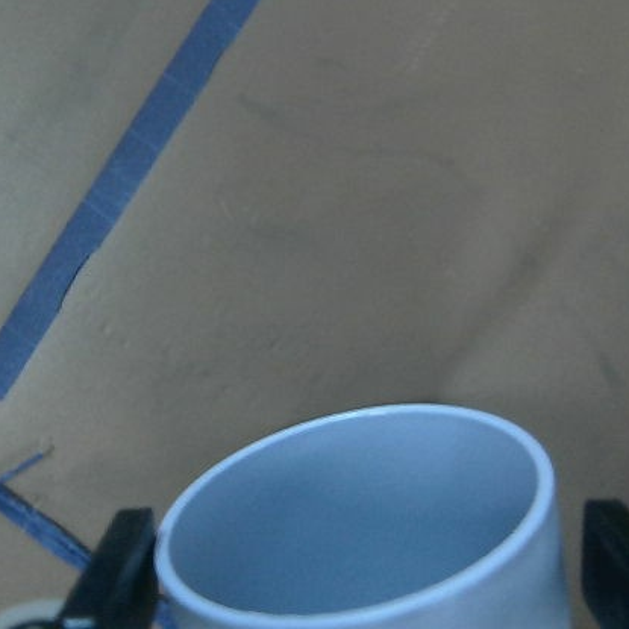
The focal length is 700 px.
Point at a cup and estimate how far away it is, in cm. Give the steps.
Position in the image: (394, 516)
Edge pixels: (165, 516), (557, 516)
Span in the image = 557 - 165 = 392 px
Actual span ~ 8.8 cm
Distance from the camera = focal length * actual span / span in the image = 700 * 8.8 / 392 = 15.7 cm
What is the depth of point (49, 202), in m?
0.176
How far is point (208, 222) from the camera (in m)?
0.177
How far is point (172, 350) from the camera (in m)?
0.179
